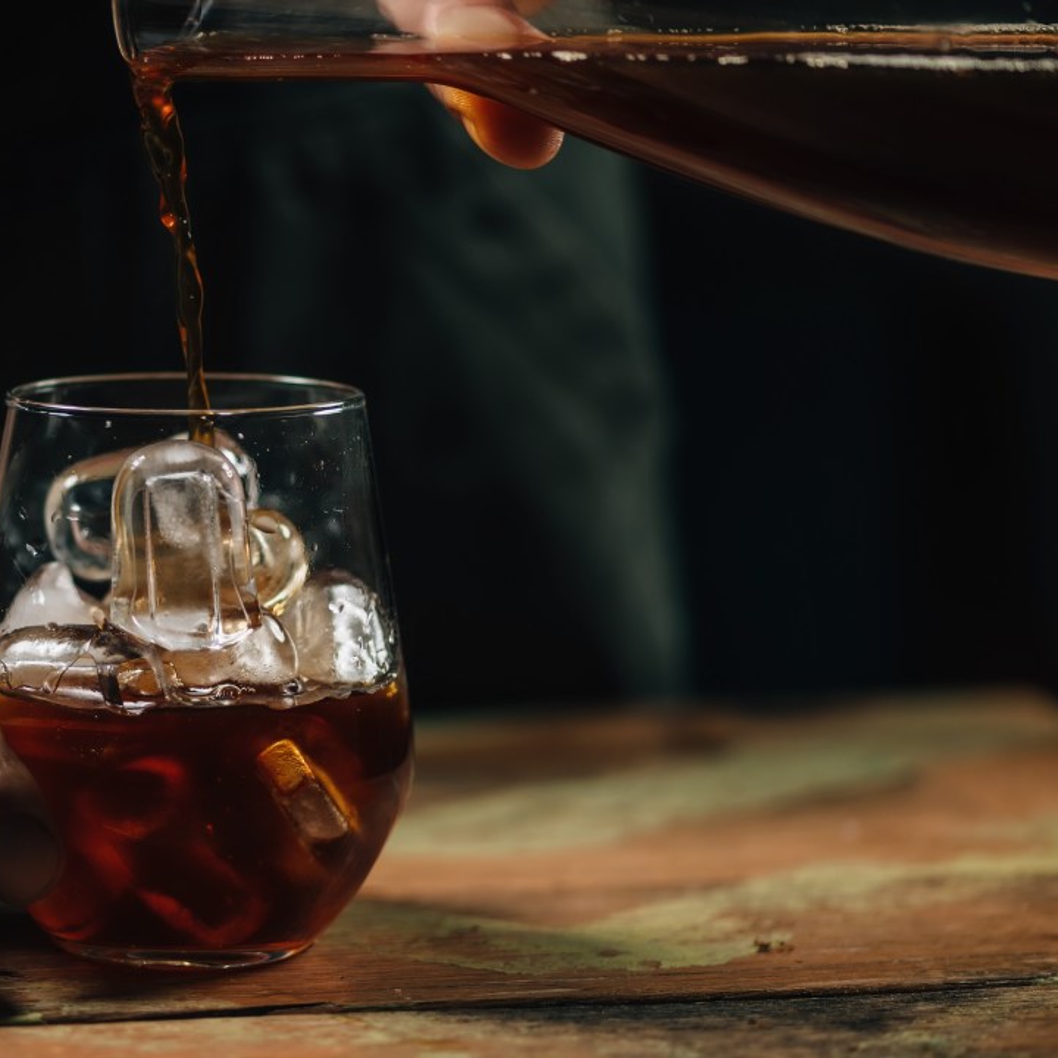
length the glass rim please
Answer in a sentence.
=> The span of the glass rim along its longest direction is 7.1 centimetres.
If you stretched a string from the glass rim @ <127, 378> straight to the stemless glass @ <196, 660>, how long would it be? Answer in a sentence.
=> The glass rim @ <127, 378> and the stemless glass @ <196, 660> sit about 8.2 centimetres from each other.
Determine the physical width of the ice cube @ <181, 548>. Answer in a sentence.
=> To fit around the ice cube @ <181, 548>, the fingers should spread 2.4 centimetres.
